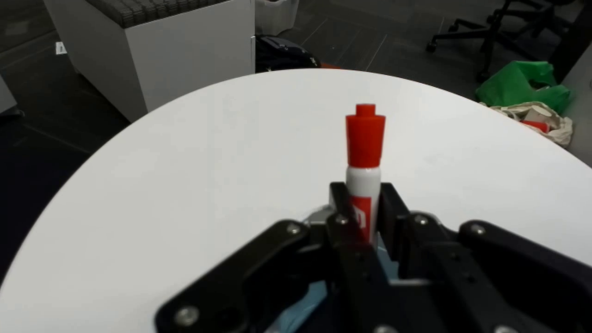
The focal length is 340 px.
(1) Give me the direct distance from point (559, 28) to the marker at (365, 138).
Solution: 2.58 m.
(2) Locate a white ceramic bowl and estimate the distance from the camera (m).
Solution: No white ceramic bowl visible.
